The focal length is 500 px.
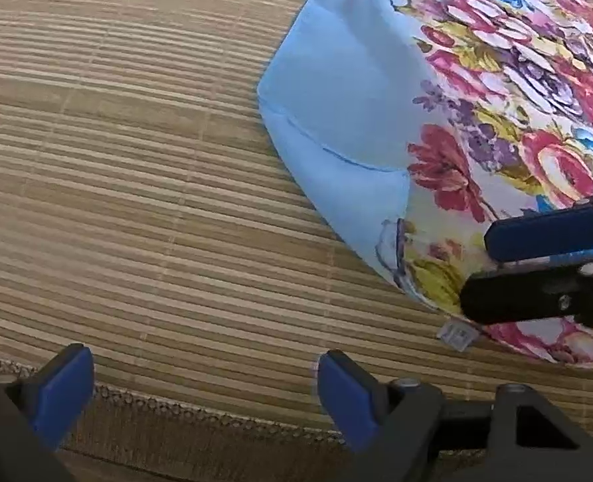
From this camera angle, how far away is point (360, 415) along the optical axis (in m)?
0.10

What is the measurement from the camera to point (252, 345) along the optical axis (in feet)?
0.56

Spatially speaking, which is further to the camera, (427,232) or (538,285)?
(427,232)

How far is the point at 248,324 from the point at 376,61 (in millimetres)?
168

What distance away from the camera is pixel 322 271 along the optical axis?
0.635ft

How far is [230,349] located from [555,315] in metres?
0.11

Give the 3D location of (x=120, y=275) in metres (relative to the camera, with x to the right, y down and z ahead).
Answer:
(-0.064, 0.013, 0.173)

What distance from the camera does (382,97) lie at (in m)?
0.25

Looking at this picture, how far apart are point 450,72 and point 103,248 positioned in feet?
0.74

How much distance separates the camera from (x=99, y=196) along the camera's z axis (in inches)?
7.37

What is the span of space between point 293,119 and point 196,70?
57 mm

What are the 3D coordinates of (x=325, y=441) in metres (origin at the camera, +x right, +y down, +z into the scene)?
(0.012, 0.069, 0.162)

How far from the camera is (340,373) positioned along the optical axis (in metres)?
0.12

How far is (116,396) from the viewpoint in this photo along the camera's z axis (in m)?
0.15

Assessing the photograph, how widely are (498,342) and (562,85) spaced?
0.22 meters

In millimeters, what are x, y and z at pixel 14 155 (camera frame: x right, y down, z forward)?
(-121, -38, 188)

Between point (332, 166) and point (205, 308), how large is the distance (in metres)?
0.09

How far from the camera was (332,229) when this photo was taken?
0.20m

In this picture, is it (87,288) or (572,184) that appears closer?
(87,288)

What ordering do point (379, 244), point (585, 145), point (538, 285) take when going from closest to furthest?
1. point (538, 285)
2. point (379, 244)
3. point (585, 145)

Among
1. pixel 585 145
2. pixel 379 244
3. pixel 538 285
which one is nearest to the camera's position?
pixel 538 285

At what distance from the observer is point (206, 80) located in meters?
0.23

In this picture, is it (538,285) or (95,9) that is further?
(95,9)
